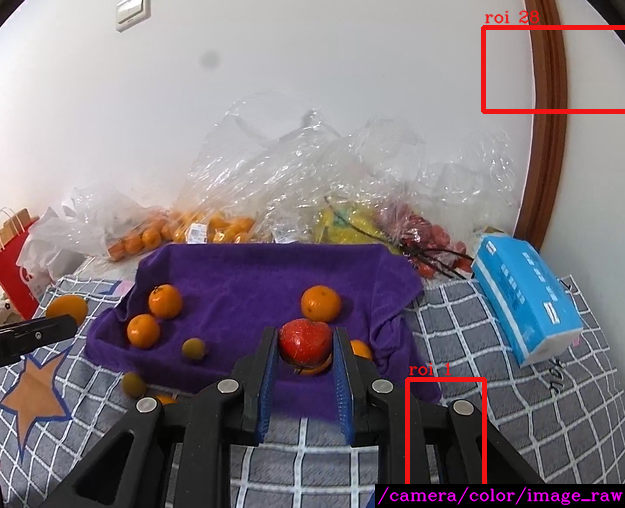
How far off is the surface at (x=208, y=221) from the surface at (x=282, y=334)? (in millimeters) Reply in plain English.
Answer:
~368 millimetres
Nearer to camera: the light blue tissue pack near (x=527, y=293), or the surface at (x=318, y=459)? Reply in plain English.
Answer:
The surface at (x=318, y=459), it seems.
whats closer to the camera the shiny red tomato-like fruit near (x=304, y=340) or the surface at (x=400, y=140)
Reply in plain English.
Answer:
The shiny red tomato-like fruit near (x=304, y=340).
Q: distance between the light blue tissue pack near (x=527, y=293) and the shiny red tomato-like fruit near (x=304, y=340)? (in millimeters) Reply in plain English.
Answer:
Looks like 246 millimetres.
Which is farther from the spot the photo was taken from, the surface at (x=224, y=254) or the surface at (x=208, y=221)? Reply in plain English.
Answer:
The surface at (x=208, y=221).
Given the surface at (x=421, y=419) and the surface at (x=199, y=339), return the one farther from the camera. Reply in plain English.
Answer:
The more distant is the surface at (x=199, y=339).
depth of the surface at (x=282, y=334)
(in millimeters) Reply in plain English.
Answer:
Somewhere near 112 millimetres.
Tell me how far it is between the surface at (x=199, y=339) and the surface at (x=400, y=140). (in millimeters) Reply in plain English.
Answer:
Roughly 310 millimetres.
